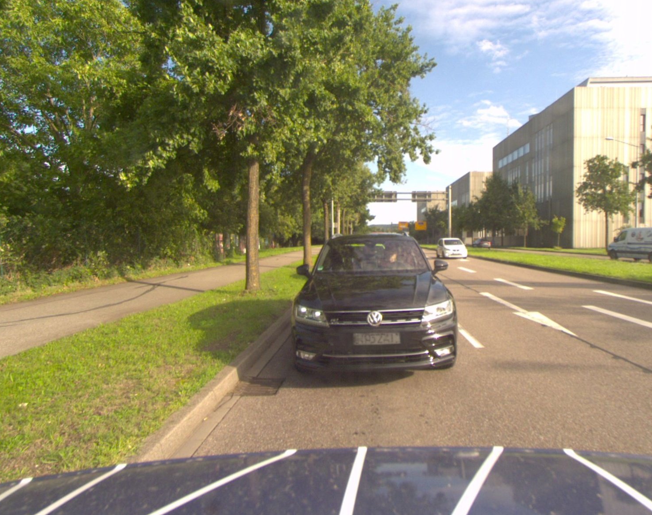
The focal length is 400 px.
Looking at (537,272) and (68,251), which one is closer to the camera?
(68,251)

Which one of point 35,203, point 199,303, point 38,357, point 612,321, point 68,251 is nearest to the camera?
point 38,357

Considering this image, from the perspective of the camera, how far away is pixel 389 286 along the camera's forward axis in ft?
15.9

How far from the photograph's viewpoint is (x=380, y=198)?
44590 millimetres

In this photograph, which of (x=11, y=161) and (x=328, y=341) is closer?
(x=328, y=341)

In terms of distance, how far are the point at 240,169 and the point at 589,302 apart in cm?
1003

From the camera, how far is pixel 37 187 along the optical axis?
1375 centimetres

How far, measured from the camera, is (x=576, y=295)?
33.3 feet

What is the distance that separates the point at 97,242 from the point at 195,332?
24.6 ft

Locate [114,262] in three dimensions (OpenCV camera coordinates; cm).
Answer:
(-688, 14, 1400)

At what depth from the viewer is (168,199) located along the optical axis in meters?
16.4

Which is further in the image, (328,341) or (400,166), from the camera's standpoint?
(400,166)

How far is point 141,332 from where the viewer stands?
23.8 ft

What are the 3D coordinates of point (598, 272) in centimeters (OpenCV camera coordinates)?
(957, 54, 1320)

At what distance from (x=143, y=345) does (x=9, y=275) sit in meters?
5.73

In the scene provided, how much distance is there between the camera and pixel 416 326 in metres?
3.83

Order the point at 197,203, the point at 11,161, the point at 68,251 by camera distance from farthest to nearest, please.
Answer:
the point at 197,203 → the point at 11,161 → the point at 68,251

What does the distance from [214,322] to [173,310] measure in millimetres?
1712

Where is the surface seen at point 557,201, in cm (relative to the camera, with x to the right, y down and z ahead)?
(3681, -877, 5996)

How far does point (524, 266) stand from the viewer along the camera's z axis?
1880cm

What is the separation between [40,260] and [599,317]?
44.6ft

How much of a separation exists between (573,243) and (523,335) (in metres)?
58.9

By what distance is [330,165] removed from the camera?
21.9 meters
